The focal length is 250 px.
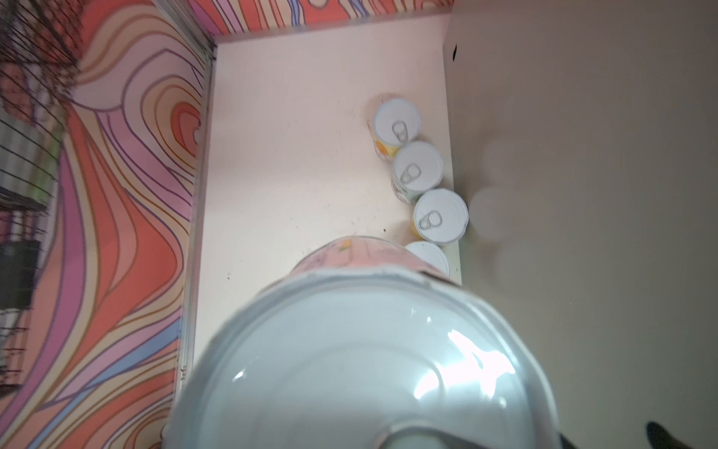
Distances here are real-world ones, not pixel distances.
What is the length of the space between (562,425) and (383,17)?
62.7cm

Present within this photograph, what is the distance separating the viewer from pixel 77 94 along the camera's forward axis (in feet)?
1.087

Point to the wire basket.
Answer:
(27,97)

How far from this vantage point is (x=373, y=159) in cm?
44.4

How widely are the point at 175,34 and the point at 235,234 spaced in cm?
39.6

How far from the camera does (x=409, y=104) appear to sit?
0.389 m

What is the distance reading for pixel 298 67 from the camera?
1.632 ft

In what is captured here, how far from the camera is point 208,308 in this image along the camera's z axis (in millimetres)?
427

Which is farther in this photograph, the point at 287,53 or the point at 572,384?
the point at 287,53

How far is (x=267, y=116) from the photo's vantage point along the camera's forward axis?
0.483 m

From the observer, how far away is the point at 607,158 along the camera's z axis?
0.425 feet

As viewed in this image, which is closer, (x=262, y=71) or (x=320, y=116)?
(x=320, y=116)

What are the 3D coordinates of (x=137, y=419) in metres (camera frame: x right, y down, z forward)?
(-0.346, 0.286, 0.386)

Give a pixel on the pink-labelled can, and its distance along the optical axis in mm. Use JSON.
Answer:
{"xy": [361, 361], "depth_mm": 66}

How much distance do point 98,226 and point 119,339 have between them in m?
0.157

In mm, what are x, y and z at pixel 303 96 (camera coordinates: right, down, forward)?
(-111, -222, 483)

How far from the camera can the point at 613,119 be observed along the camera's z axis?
0.413ft

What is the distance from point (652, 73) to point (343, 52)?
1.597 ft

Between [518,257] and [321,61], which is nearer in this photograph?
[518,257]
